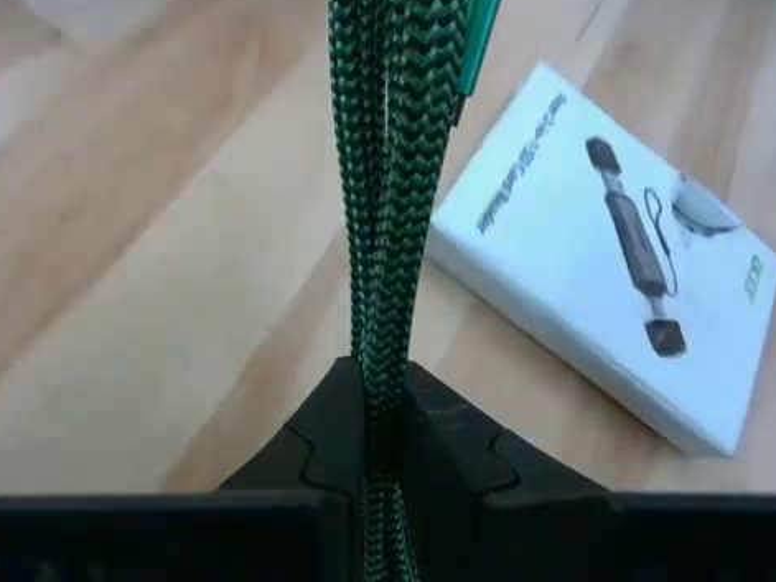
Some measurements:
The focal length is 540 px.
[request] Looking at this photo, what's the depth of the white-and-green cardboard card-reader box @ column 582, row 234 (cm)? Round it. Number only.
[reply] 17
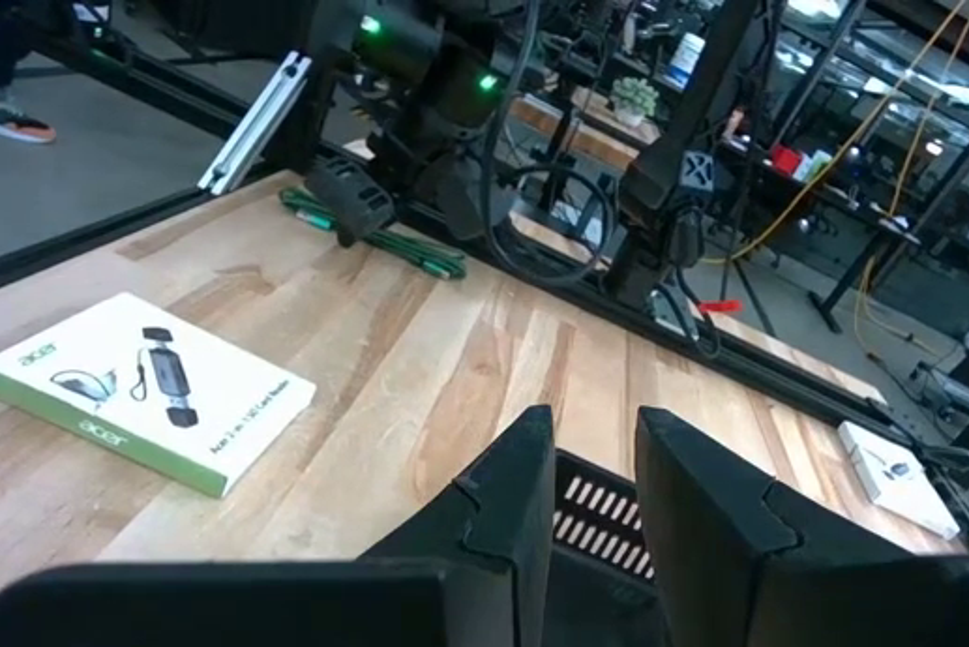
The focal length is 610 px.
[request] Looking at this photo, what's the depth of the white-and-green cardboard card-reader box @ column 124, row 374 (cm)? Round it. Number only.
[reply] 29
